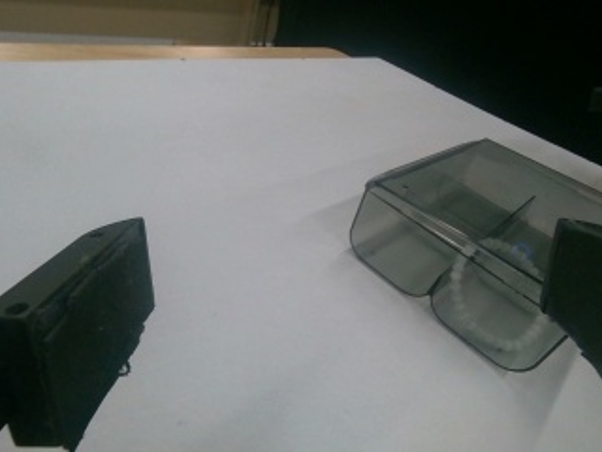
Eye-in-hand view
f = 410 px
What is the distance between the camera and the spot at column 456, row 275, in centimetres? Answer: 21.2
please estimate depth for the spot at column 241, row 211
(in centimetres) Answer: 26.3
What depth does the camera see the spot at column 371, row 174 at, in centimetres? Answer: 35.5
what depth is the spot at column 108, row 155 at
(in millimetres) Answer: 273
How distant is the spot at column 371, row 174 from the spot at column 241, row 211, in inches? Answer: 5.5
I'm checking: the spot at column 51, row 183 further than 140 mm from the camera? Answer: yep
